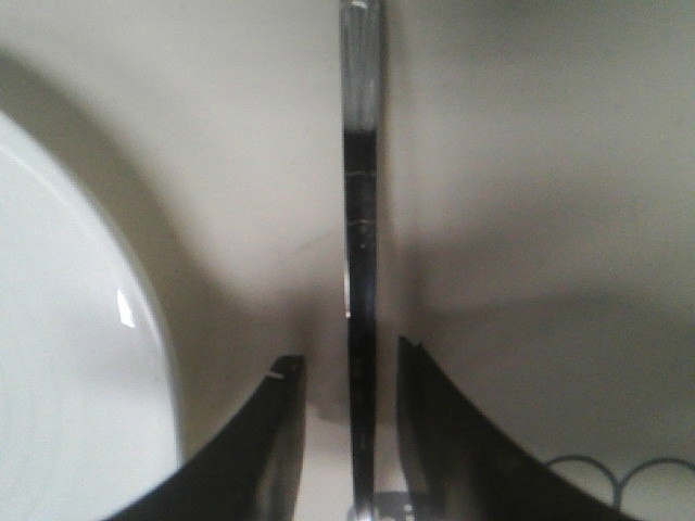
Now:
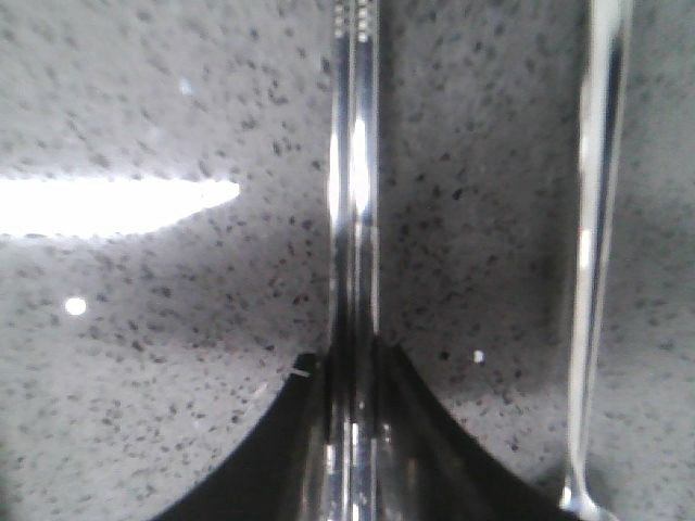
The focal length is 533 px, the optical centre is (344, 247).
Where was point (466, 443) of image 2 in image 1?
on the gripper
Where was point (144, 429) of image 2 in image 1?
out of view
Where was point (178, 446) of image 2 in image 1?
out of view
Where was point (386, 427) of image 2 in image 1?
on the gripper
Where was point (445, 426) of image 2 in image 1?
on the gripper
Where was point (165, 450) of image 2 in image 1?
out of view
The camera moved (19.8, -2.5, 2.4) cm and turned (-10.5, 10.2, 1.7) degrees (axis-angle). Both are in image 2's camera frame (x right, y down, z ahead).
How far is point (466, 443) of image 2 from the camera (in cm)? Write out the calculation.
Same point in image 1: it moves with the camera, so can't triangulate
Estimated depth ~ 7.8 cm
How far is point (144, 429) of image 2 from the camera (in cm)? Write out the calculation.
Same point in image 1: out of view, so can't triangulate
Estimated depth ~ 13.4 cm
